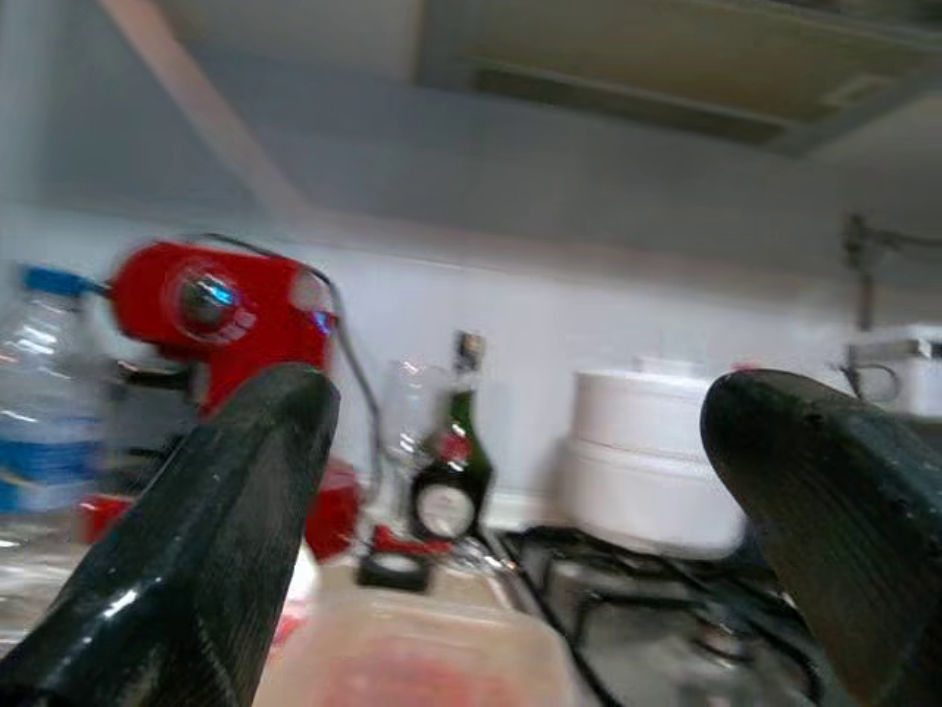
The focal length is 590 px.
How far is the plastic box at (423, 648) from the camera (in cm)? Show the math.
Real size ≈ 13.8 cm
Edges: (284, 648), (562, 648)
Size in pixels = 562 - 284 = 278 px
Distance from the camera = focal length * real size / size in pixels = 590 * 13.8 / 278 = 29.3 cm
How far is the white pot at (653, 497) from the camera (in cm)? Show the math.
Real size ≈ 9.3 cm
Edges: (645, 553), (660, 457)
Size in pixels = sqrt((660 - 645)^2 + (553 - 457)^2) = 97 px
Distance from the camera = focal length * real size / size in pixels = 590 * 9.3 / 97 = 56.6 cm
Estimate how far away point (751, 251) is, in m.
0.86
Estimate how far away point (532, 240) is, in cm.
82.4
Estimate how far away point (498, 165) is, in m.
0.83
